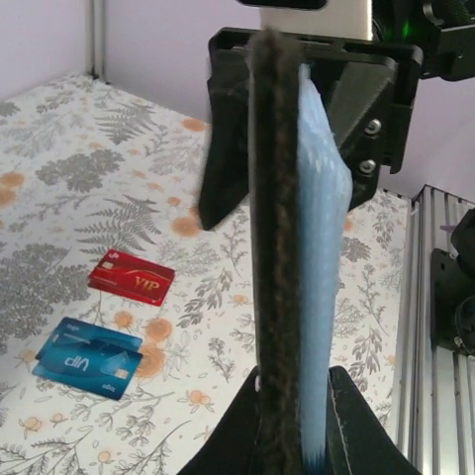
### What's the distance from my viewpoint to the blue card at (94, 366)?
Approx. 41.4 centimeters.

### Width across the blue card at (94, 366), please.
Approx. 4.9 centimeters.

### How far off is the red card at (131, 276) from whoever took this picture?
Approx. 50.6 centimeters.

### Identify the one closer to the camera: the holder at (287, 247) or the bluish-teal card at (74, 332).
The holder.

